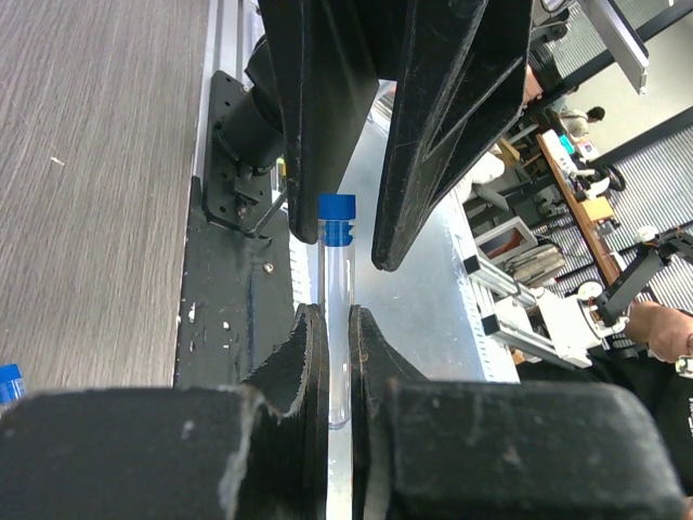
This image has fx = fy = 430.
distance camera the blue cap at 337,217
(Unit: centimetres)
14 cm
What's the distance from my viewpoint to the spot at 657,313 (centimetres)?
151 cm
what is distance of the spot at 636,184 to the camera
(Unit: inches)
151 in
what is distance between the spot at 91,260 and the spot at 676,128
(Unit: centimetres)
479 cm
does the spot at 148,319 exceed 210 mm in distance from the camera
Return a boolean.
True
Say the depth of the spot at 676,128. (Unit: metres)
3.74 m
